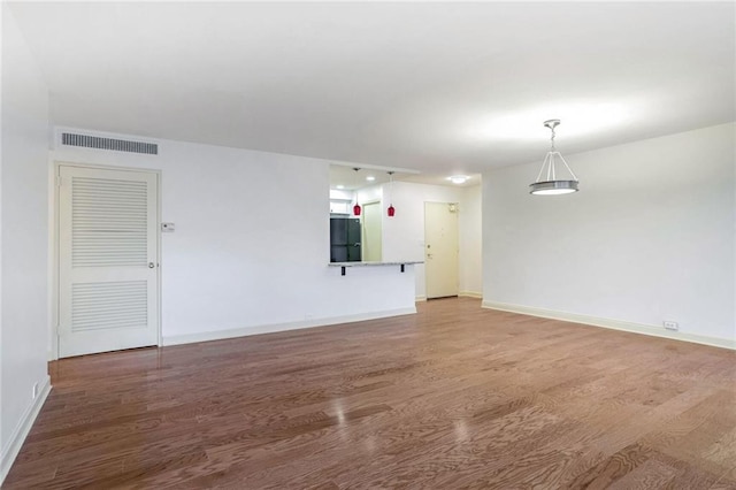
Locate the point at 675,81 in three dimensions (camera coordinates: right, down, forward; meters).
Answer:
(2.52, -1.34, 3.14)

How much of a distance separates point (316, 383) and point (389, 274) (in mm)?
3415

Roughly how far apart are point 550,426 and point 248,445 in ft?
6.38

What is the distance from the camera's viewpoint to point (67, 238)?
13.9 feet

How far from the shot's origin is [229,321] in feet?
16.9

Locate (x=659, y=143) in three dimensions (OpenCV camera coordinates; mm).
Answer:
(3722, -1299, 4887)

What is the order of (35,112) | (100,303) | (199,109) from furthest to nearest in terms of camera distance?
(100,303) → (199,109) → (35,112)

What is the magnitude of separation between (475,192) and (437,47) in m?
6.70

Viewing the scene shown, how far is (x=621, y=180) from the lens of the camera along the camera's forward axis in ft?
17.3

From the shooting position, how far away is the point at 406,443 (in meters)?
2.33

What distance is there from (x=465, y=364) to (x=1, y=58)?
4099mm

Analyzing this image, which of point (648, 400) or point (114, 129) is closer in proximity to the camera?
point (648, 400)

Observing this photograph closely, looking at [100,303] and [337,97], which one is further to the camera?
[100,303]

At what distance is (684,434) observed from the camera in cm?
242

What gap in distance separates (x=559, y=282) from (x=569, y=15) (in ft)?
15.2

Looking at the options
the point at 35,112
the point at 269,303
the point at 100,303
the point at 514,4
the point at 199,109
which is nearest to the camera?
the point at 514,4

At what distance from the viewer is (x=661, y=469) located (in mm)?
2055

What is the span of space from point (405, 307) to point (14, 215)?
5.44 metres

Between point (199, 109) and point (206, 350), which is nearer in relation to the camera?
point (199, 109)

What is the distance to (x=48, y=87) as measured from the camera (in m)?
3.16

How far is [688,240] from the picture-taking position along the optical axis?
4.66 meters

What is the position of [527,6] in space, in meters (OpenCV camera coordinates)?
(0.88, -1.32, 2.12)

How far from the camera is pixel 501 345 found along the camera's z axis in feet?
15.0
